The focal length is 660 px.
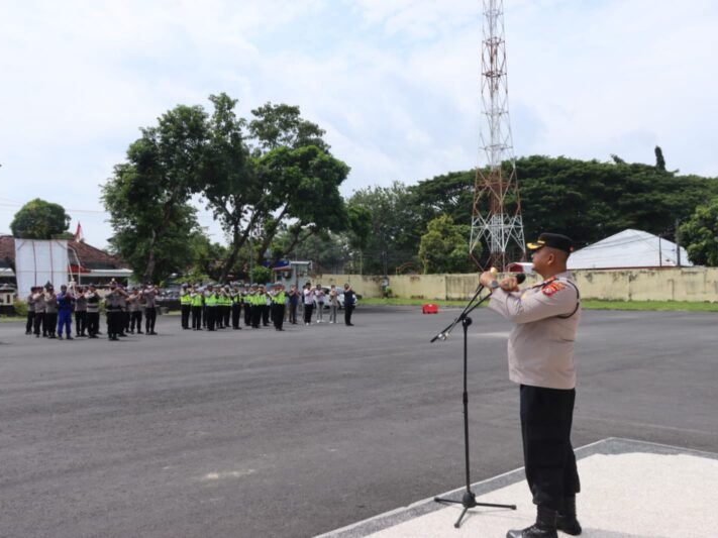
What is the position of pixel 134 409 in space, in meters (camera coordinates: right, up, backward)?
(-2.94, -1.84, -8.68)

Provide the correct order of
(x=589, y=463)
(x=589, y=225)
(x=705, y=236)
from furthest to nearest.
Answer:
(x=589, y=225)
(x=705, y=236)
(x=589, y=463)

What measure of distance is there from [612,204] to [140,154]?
49.7 meters

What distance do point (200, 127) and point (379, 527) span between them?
34626mm

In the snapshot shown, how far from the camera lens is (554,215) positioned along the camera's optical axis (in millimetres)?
65431

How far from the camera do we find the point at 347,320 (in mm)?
27426

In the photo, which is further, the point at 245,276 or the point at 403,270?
the point at 403,270

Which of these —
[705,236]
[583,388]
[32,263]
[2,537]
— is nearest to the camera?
[2,537]

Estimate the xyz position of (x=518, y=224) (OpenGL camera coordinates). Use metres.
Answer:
(15.03, 4.19, -62.05)

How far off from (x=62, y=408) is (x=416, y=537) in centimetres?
632

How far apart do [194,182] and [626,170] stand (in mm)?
47774

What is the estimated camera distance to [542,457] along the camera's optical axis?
13.4ft

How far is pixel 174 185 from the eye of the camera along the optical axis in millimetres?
36915

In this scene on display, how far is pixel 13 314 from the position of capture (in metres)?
34.9

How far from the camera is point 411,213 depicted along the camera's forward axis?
73.1 meters

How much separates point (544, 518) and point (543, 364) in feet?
3.02

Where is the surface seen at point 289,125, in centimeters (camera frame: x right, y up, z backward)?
(-513, 1055, -4854)

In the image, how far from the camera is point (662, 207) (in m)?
65.5

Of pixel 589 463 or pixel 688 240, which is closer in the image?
pixel 589 463

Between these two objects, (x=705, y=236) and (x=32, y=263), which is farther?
(x=705, y=236)

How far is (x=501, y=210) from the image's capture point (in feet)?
173

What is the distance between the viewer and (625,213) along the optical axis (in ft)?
220

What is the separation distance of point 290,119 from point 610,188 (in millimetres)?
35681
